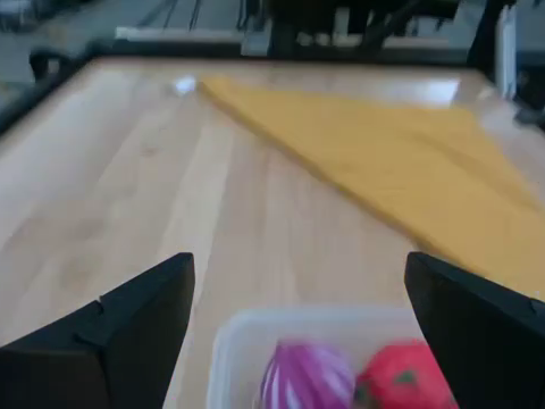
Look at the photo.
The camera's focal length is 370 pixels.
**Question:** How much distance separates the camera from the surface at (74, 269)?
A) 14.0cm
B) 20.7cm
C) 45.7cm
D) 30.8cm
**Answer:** D

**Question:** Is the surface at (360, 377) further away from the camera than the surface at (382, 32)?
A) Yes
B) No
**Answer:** B

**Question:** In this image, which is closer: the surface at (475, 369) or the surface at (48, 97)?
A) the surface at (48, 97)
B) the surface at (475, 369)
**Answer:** B

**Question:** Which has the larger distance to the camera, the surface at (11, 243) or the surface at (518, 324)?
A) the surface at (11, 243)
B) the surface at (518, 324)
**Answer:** A

